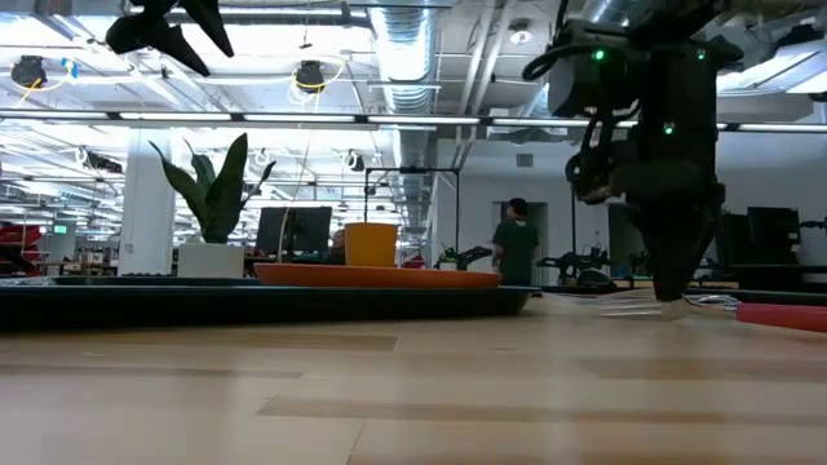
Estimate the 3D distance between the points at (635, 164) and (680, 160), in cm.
2.6
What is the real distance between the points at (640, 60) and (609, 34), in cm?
4.0
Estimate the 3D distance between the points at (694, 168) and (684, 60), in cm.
12.1
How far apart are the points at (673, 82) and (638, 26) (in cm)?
5.3
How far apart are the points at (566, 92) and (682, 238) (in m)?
0.14
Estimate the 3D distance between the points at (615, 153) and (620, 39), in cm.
9.0
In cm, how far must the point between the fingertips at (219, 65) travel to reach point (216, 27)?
4.6
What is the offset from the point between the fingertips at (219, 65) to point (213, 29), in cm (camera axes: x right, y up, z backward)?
1.1, 2.8, 3.6
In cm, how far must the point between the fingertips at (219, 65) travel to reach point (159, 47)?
6.6
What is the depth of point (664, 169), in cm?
27.8
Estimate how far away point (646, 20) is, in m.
0.33
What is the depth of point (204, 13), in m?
0.48
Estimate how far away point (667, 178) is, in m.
0.28
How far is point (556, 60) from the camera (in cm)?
36.8
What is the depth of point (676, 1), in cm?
32.0
